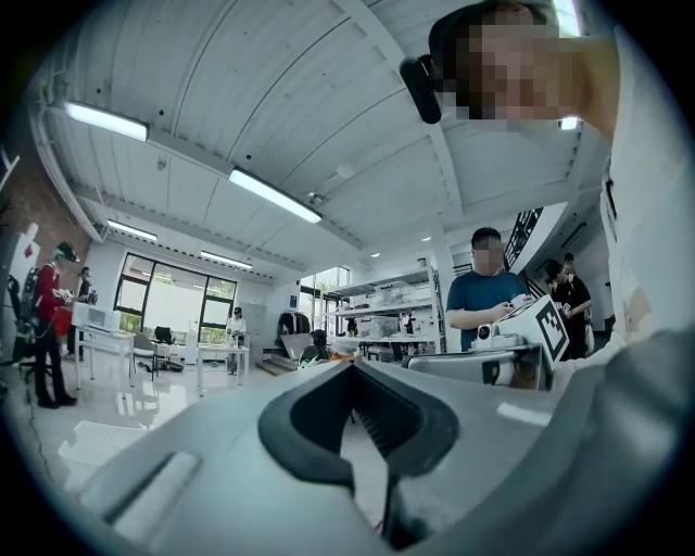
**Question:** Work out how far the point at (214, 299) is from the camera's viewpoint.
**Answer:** 13.8 feet.

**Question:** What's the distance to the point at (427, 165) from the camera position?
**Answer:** 5.3 feet.

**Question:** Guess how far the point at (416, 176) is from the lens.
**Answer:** 5.9 feet.

